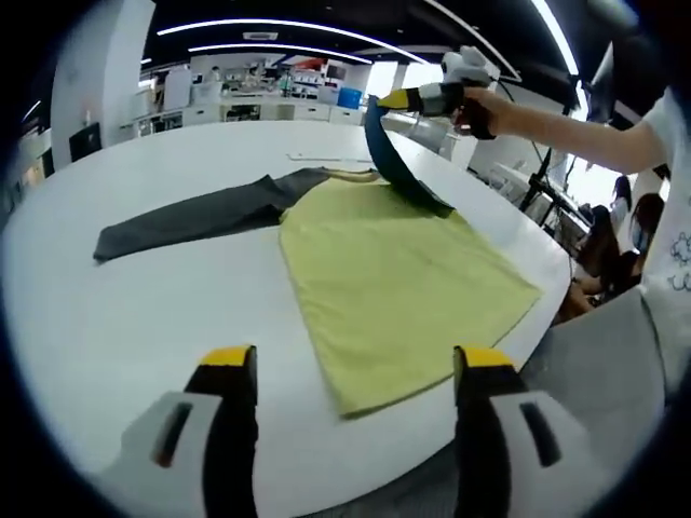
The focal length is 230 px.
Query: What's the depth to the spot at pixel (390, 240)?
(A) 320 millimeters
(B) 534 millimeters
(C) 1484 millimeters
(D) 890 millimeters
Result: A
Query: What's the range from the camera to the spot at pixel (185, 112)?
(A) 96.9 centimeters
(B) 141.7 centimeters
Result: B
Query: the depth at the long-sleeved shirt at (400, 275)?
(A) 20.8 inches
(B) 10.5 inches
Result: B
